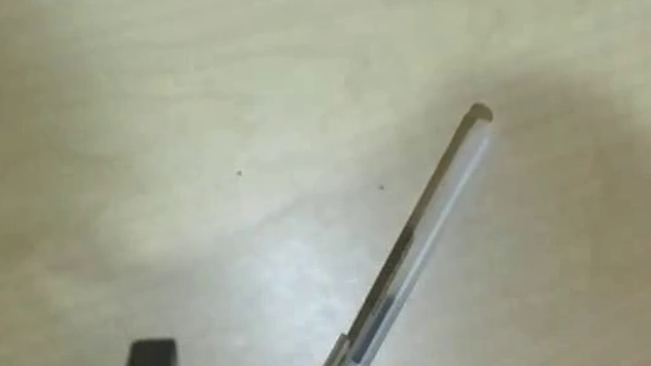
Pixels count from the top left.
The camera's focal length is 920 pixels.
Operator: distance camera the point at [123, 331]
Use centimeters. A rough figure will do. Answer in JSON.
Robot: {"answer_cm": 34}
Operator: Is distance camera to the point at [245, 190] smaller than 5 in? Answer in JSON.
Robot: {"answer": false}
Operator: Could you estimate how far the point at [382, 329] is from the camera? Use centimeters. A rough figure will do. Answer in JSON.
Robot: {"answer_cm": 35}
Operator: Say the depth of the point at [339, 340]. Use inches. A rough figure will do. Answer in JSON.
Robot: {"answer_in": 14}
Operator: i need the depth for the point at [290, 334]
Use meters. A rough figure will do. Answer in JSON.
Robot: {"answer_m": 0.35}
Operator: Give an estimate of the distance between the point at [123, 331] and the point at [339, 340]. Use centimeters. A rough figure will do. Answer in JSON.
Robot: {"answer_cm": 8}
